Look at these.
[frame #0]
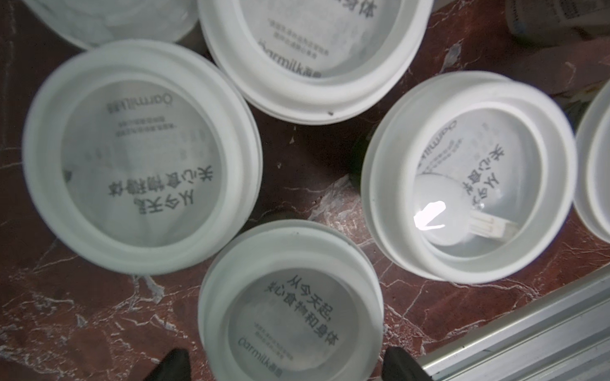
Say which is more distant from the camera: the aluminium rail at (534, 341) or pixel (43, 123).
the aluminium rail at (534, 341)
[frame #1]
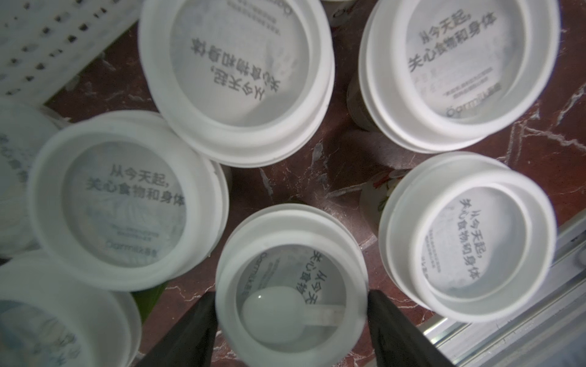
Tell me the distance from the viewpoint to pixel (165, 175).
8.9cm
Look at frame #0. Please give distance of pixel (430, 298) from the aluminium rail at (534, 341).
9.2cm
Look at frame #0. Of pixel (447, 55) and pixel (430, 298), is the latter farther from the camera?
yes
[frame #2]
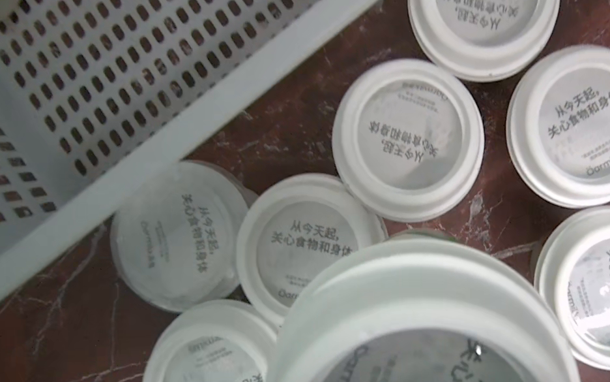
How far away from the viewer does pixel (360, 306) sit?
8.2cm
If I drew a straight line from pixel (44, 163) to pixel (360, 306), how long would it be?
29.2cm
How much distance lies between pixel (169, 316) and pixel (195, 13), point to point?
18.0cm
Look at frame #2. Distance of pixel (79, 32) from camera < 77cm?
yes
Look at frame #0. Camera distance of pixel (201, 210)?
9.0cm
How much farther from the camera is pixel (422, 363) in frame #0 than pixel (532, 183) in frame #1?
12.2cm
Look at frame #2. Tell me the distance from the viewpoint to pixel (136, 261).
25.3cm
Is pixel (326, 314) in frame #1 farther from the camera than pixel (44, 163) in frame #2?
no
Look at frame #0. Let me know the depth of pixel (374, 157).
10.1cm
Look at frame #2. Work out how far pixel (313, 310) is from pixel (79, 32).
29.5cm
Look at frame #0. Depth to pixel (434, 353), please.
20.4cm
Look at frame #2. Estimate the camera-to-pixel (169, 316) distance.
31.4cm
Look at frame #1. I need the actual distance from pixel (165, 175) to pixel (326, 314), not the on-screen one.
9.2cm
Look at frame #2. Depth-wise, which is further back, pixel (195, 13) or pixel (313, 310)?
pixel (195, 13)
